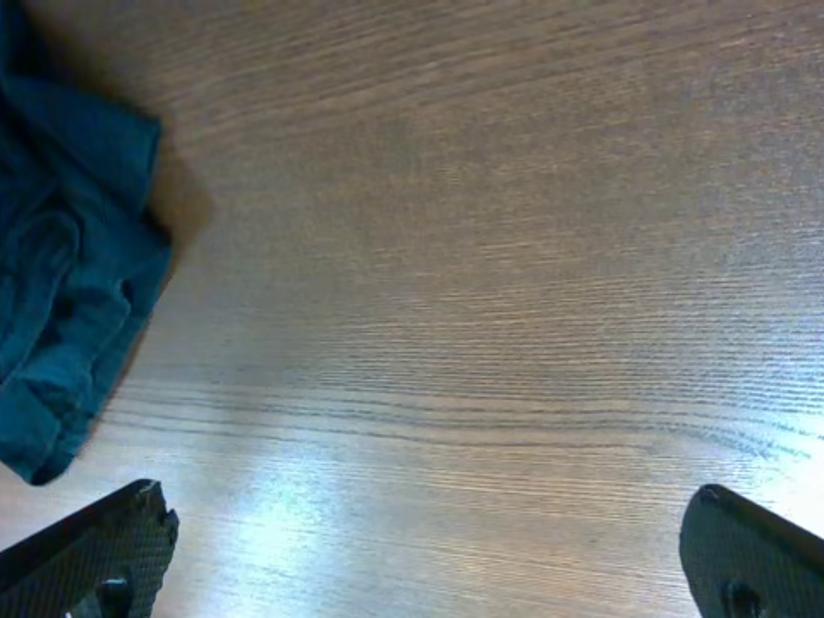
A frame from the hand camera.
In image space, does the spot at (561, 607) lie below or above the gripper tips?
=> Below
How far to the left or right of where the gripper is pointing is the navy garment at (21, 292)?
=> Left: 9.8 inches
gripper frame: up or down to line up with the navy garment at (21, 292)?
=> Down
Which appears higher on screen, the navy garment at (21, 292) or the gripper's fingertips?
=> The navy garment at (21, 292)
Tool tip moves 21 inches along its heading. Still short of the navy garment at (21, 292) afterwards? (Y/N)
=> N
